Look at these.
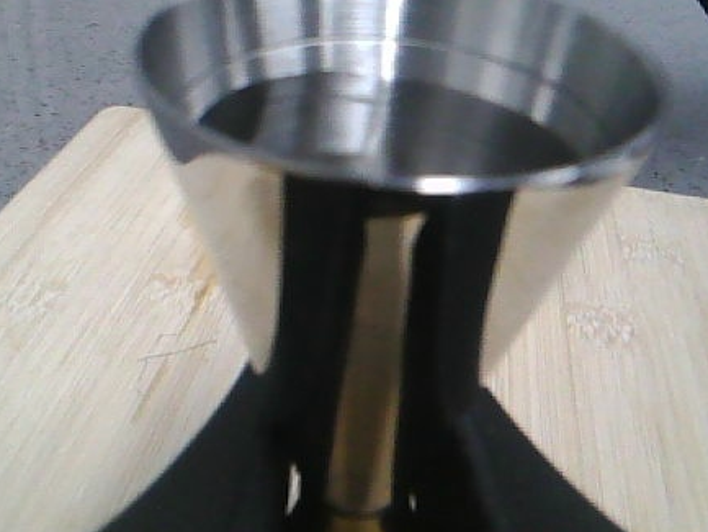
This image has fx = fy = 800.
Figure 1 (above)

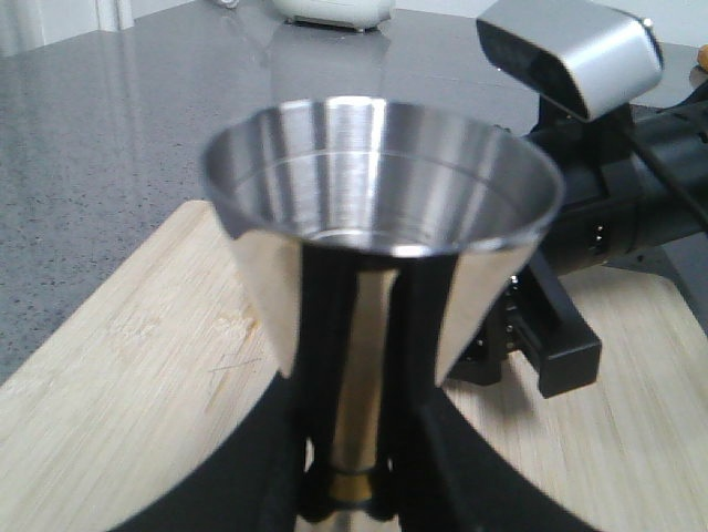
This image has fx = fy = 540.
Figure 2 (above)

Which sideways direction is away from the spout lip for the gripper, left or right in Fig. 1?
Right
